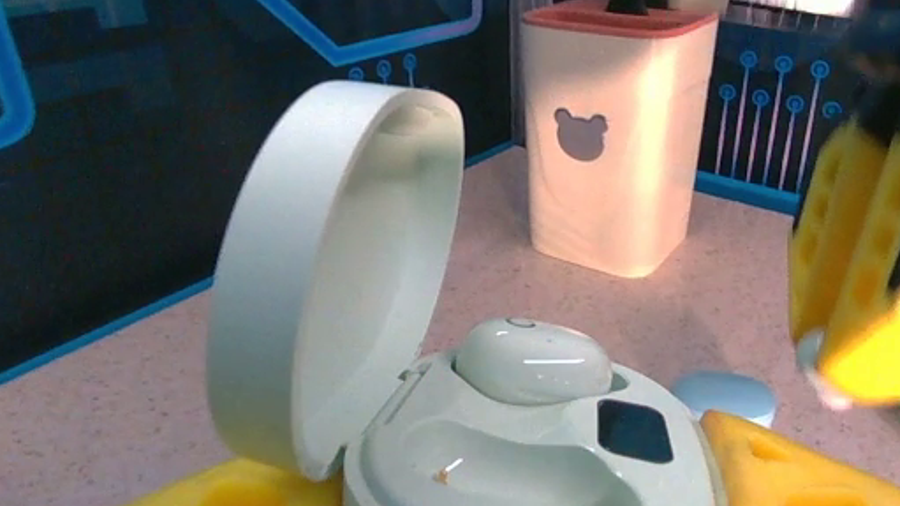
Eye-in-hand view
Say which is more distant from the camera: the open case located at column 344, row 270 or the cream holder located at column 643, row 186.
cream holder
